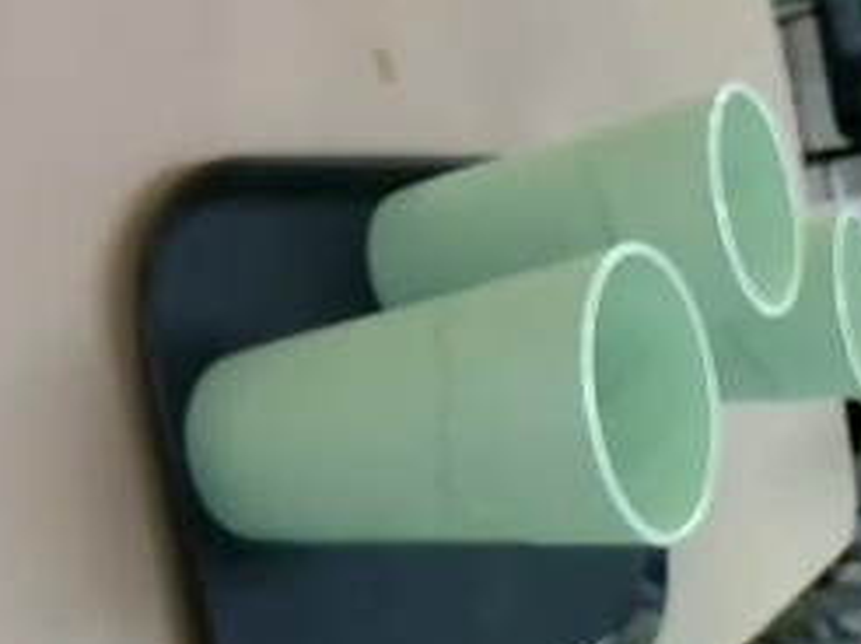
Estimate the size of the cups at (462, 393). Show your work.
Actual size: about 17.1 cm
Edges: (194, 393), (715, 393)
Size in pixels = 715 - 194 = 521 px
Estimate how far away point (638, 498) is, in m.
0.39
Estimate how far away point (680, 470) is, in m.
0.39
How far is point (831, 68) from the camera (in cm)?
301.4
